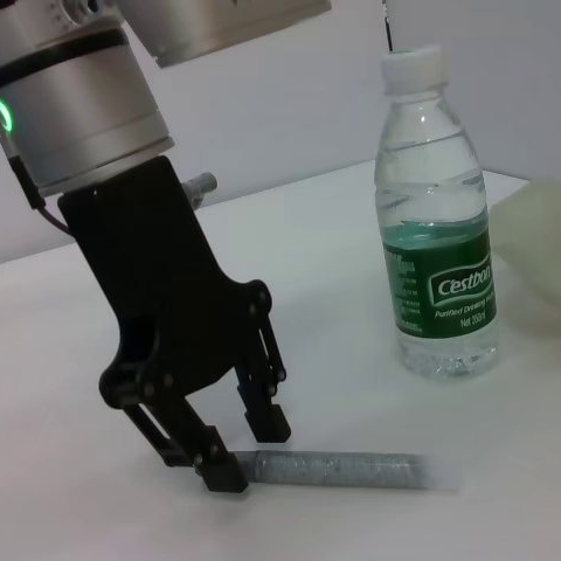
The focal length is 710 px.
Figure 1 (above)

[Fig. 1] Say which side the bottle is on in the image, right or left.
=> Right.
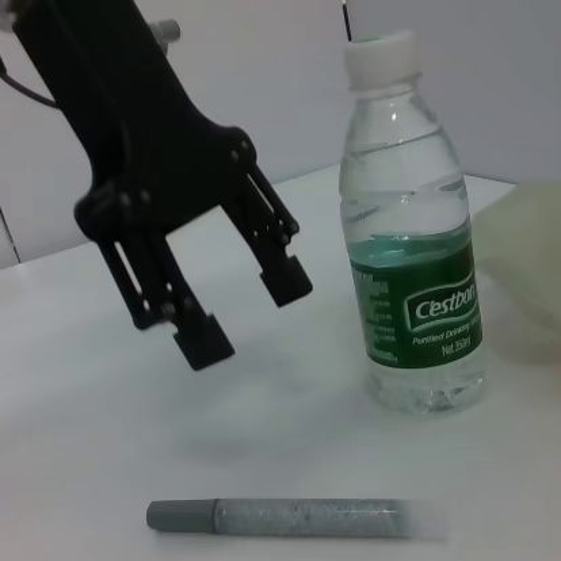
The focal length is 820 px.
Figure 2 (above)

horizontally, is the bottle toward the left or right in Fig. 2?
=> Right.
